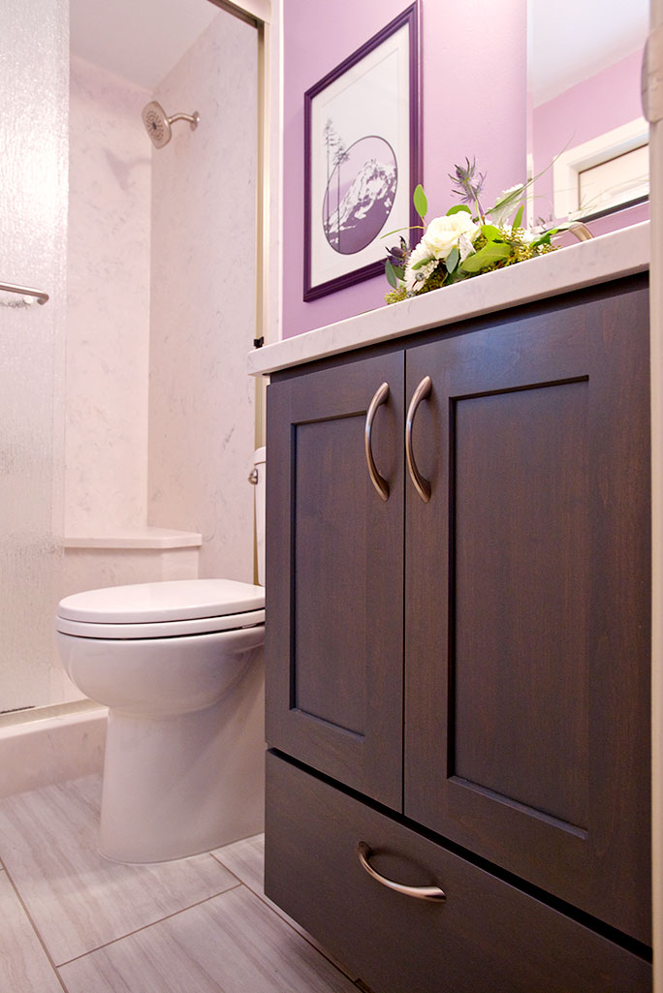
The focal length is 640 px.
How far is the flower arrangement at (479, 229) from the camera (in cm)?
83.9
